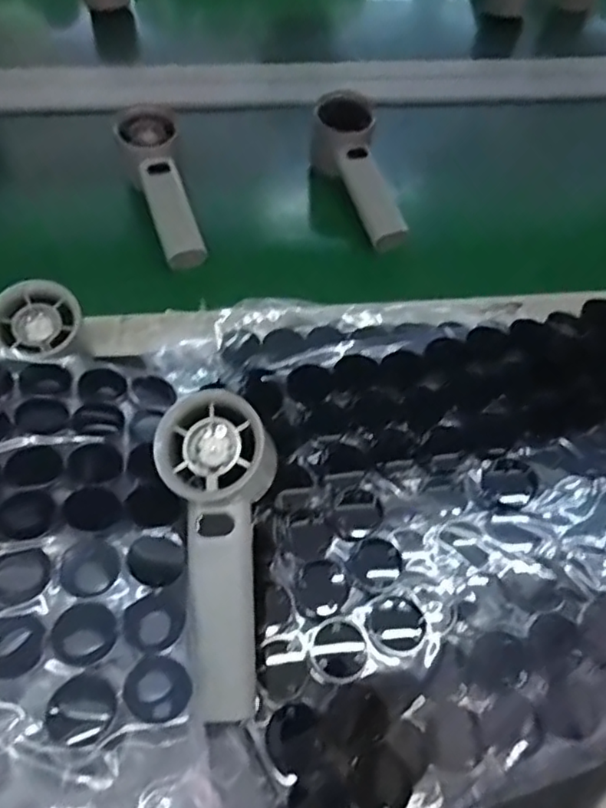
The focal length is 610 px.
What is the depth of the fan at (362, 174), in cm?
55.9
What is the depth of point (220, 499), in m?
0.299
